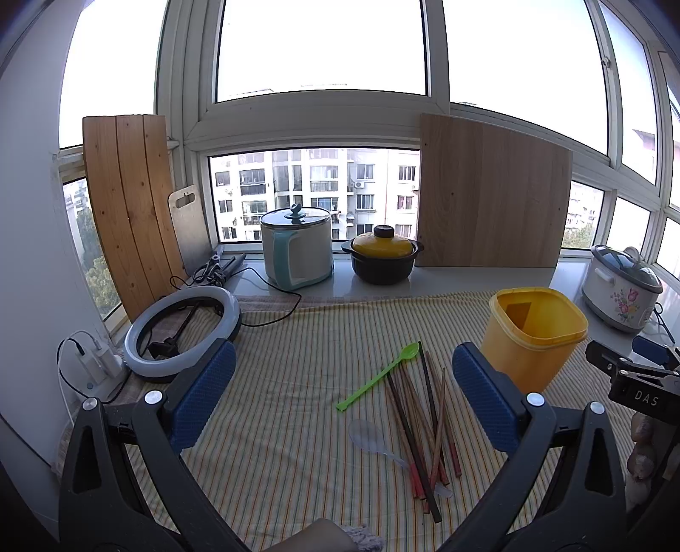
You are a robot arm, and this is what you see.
Q: How much is the width of the white-teal cooker? No need to be exact.
A: 16 centimeters
Q: Which is nearer to the camera, would you say: the white-teal cooker or the green spoon?
A: The green spoon
Q: What's the depth of the striped cloth in this frame? No need to be exact.
A: 36 centimeters
